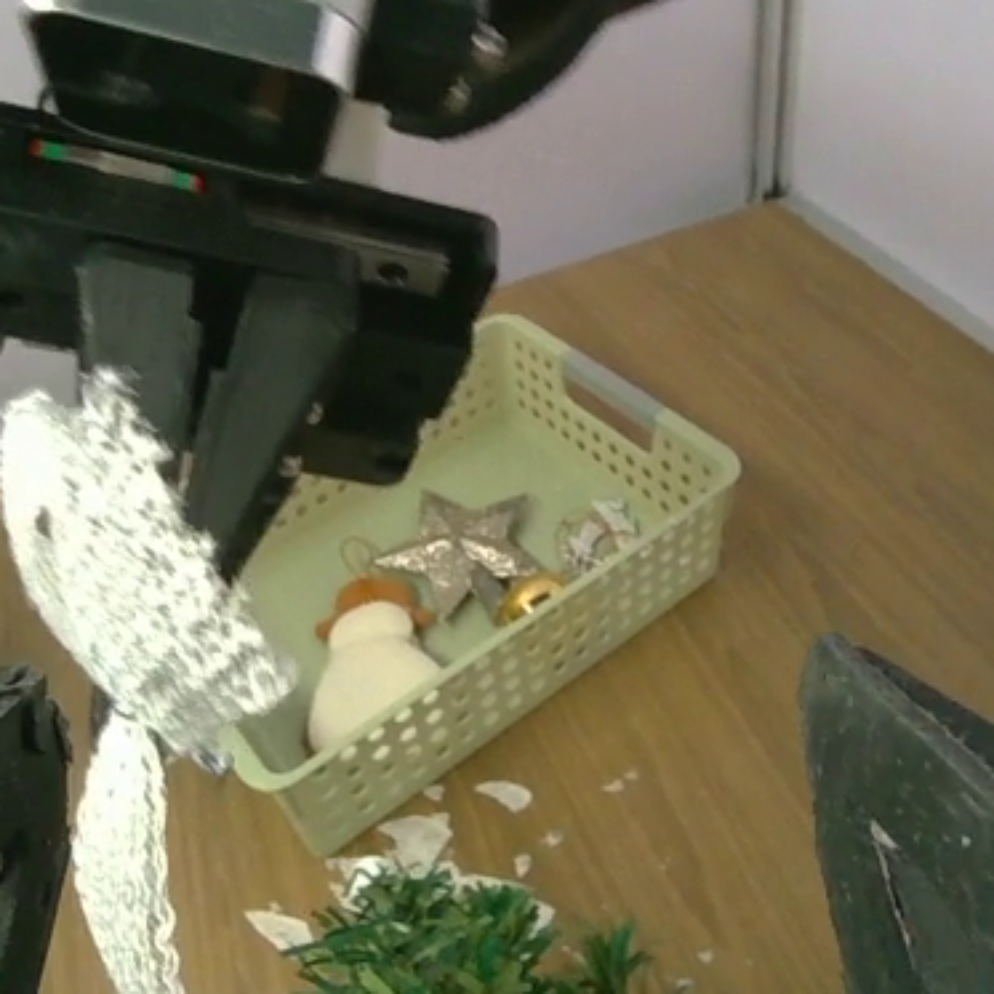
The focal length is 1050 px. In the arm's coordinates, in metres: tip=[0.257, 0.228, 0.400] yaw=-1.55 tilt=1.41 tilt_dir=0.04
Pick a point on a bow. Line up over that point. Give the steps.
Bow: at (134, 598)
Going straight down, the gripper lands: below the picture
Gap right in the picture ≈ -0.028 m
Gap up in the picture ≈ 0.009 m
Picture right, in the arm's axes = (cos(yaw), sin(yaw)) = (cos(-1.55), sin(-1.55)) = (0.021, -1.000)
Picture up, in the arm's axes = (-sin(yaw), cos(yaw)) = (1.000, 0.021)
Move = gap right × picture right + gap up × picture up = -0.028 × (0.021, -1.000) + 0.009 × (1.000, 0.021) = (0.008, 0.028) m
Target = tip + move = (0.257, 0.228) + (0.008, 0.028) = (0.265, 0.256) m
Length of the move = √(0.008² + 0.028²) = 0.029 m
Lined up already (within 0.02 m)? 0.029 ≥ 0.02, so no
